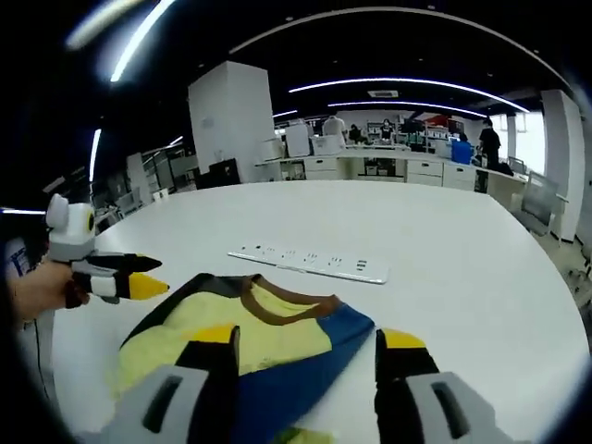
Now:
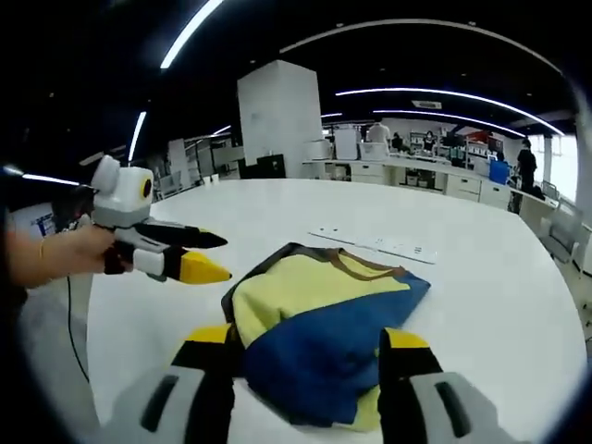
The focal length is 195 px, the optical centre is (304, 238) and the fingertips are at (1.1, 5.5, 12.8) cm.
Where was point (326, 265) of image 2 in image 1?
[233, 303]
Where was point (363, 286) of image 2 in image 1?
[274, 335]
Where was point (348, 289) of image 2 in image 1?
[256, 339]
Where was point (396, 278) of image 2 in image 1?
[320, 322]
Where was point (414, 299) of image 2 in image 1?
[344, 356]
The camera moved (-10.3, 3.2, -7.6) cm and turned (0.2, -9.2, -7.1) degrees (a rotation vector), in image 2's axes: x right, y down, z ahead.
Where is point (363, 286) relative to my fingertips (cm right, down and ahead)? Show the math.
Match in image 1: (274, 335)
Lens distortion: too large to triangulate
Depth ≈ 27.6 cm
Right of the camera ≈ 8.7 cm
Down from the camera ≈ 7.1 cm
Offset = (right, down, depth) - fingertips = (8.7, 7.1, 27.6) - (1.1, 5.5, 12.8) = (7.6, 1.6, 14.8) cm
Between the fingers? no
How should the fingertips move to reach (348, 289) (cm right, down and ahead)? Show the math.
Match in image 1: (256, 339)
Lens distortion: too large to triangulate
Depth ≈ 27.4 cm
Right of the camera ≈ 6.4 cm
Down from the camera ≈ 7.4 cm
Offset = (right, down, depth) - fingertips = (6.4, 7.4, 27.4) - (1.1, 5.5, 12.8) = (5.3, 1.9, 14.6) cm
Between the fingers? no
